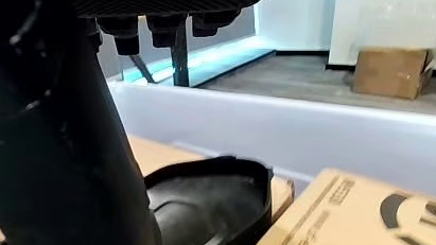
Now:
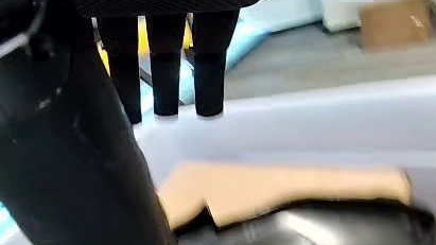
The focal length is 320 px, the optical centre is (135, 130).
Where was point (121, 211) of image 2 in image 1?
on the gripper
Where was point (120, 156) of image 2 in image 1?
on the gripper
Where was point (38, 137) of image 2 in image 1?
on the gripper
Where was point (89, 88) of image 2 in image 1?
on the gripper
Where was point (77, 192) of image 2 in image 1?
on the gripper
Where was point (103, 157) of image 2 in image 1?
on the gripper
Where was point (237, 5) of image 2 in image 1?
on the gripper
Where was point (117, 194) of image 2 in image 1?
on the gripper
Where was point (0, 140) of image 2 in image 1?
on the gripper
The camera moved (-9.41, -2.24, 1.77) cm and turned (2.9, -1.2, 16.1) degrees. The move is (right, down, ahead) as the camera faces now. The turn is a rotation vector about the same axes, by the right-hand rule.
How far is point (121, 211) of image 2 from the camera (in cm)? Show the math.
Match in image 1: it moves with the camera, so can't triangulate
Depth ≈ 6.9 cm
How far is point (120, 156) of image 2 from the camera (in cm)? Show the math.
Match in image 1: it moves with the camera, so can't triangulate
Depth ≈ 6.6 cm
